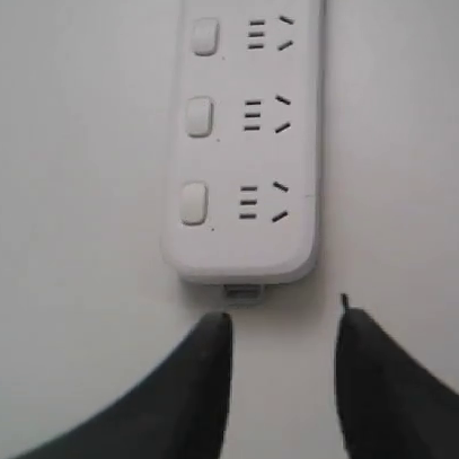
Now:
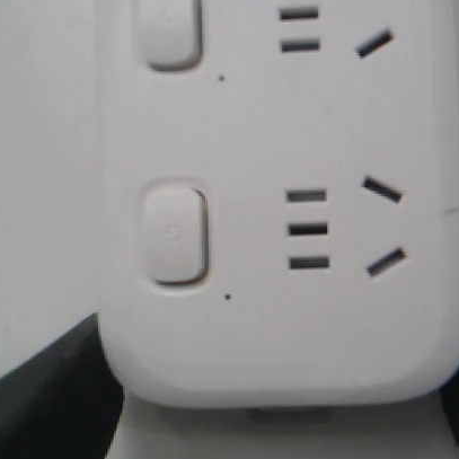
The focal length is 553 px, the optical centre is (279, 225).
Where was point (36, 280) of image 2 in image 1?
[121, 232]
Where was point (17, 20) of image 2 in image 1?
[140, 114]
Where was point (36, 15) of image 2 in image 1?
[149, 113]
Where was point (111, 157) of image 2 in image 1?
[167, 177]
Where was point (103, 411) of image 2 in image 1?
on the gripper
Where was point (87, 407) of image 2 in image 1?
on the gripper
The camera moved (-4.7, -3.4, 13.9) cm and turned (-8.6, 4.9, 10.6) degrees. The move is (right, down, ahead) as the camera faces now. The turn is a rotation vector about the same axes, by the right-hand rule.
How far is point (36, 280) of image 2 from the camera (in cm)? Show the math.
Match in image 1: (121, 232)
Lens distortion: small
Corrected for the turn = (121, 232) rotated by (8.6, -4.9, -10.6) degrees = (64, 183)
Parallax in y = 183 - 280 = -97 px
Pixels from centre = 183 - 225 = -42 px
Depth = (focal length * move down - pixels from centre * move ahead) / parallax = (553 * (-3.4) - (-42) * 13.9) / (-97) = (-1880.2 - (-583.8)) / (-97) = -1296.4 / (-97) = 13.4 cm
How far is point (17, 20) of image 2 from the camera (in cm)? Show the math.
Match in image 1: (140, 114)
Lens distortion: small
Corrected for the turn = (140, 114) rotated by (8.6, -4.9, -10.6) degrees = (54, 55)
Parallax in x = 54 - 17 = 37 px
Pixels from centre = 54 - 279 = -225 px
Depth = (focal length * move right - pixels from centre * move ahead) / parallax = (553 * (-4.7) - (-225) * 13.9) / 37 = (-2599.1 - (-3127.5)) / 37 = 528.4 / 37 = 14.3 cm
